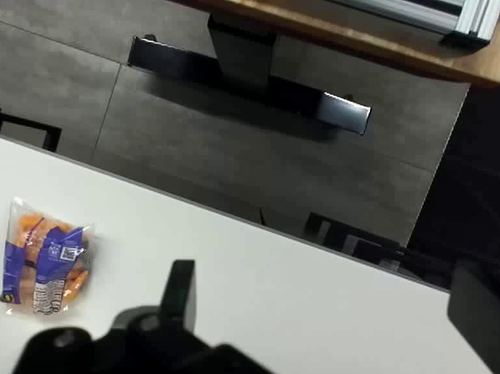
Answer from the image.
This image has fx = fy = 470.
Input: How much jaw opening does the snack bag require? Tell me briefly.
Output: Looks like 0.082 m.
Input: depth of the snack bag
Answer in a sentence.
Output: I'd say 0.457 m.
